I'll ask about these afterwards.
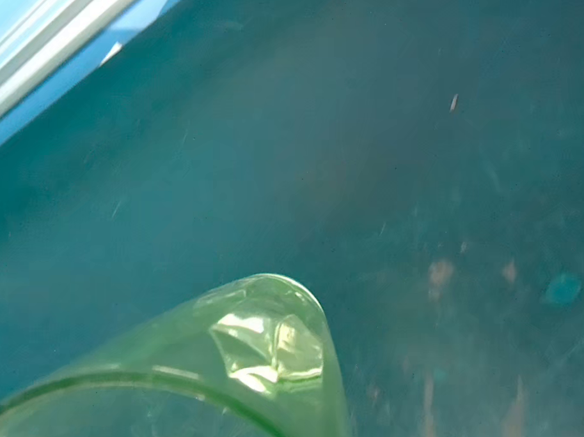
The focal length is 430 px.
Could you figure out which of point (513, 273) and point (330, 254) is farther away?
The more distant is point (330, 254).
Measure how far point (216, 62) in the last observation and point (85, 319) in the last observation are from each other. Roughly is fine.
Just about 255 mm.
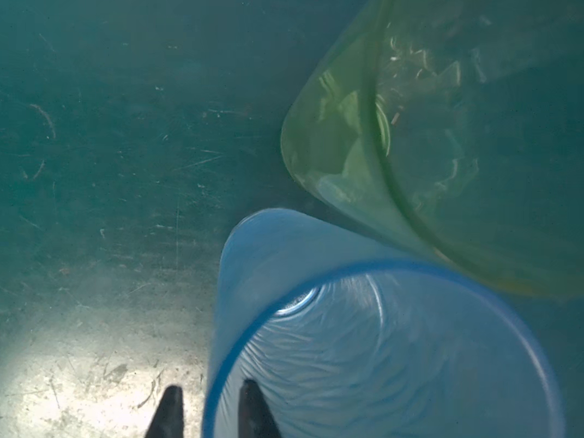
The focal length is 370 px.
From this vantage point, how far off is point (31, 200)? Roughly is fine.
Roughly 188 mm.
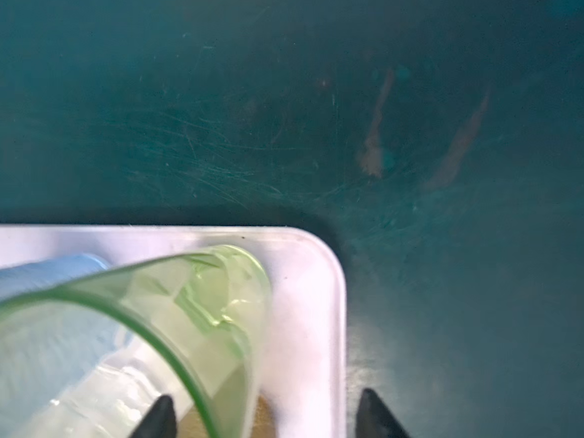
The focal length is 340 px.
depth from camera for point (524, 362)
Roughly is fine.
Around 206 mm.
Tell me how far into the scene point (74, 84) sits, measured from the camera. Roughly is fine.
Estimated at 217 mm.
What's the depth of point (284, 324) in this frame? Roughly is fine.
Estimated at 214 mm.
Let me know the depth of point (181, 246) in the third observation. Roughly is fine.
About 216 mm.
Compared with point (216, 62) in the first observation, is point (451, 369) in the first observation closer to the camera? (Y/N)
Y.
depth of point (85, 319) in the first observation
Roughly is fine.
428 mm or so.
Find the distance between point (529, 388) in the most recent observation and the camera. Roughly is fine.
Around 207 mm.
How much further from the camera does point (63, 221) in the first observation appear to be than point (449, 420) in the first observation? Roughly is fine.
215 mm farther.
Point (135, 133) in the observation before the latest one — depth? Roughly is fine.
That's 197 mm.
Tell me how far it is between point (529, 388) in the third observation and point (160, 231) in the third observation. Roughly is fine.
It comes to 236 mm.
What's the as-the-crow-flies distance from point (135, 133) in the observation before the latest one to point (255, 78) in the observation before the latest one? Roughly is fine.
Somewhere around 76 mm.
